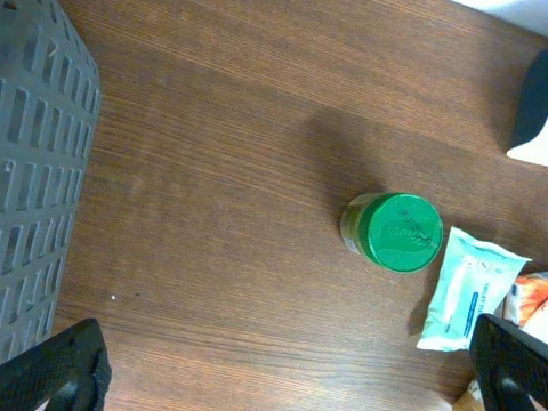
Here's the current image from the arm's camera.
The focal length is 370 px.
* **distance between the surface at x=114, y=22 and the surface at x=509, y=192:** 44.4 cm
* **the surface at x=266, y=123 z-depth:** 37.0 cm
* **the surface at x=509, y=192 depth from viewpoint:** 40.0 cm
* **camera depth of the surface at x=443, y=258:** 39.3 cm
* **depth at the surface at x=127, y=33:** 35.4 cm
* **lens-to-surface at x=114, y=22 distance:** 35.2 cm
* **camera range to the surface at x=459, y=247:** 37.4 cm
